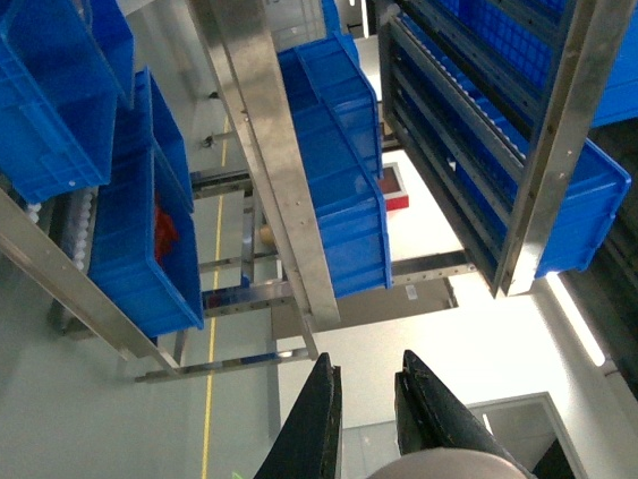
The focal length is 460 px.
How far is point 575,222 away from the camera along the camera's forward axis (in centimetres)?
110.5

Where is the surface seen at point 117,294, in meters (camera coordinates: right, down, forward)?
(-0.515, 0.142, 1.156)

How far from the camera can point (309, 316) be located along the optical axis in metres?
1.157

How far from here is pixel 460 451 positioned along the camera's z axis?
6.6cm

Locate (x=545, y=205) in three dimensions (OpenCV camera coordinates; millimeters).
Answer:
(497, -75, 992)

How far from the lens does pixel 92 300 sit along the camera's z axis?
110.5 cm

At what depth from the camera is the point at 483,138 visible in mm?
1154

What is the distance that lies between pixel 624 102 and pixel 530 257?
424mm

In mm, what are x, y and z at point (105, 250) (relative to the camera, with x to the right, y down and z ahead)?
(-531, 28, 1132)

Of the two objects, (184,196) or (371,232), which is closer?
(371,232)

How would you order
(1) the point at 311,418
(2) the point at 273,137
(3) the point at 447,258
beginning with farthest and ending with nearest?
(3) the point at 447,258 > (2) the point at 273,137 > (1) the point at 311,418

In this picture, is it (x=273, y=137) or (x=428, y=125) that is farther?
(x=428, y=125)

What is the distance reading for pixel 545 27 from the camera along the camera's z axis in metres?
0.787

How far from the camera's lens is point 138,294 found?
3.846 ft

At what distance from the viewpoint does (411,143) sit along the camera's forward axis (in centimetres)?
175.2

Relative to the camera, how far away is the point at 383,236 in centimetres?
104.3

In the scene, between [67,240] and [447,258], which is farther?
[447,258]

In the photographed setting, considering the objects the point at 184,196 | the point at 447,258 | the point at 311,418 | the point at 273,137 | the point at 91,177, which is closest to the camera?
the point at 311,418

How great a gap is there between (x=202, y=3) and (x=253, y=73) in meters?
0.116

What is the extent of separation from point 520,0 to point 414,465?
972 mm

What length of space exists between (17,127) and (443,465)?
0.952 metres

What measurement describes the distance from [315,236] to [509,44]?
1.924 feet

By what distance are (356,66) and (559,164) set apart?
682 millimetres
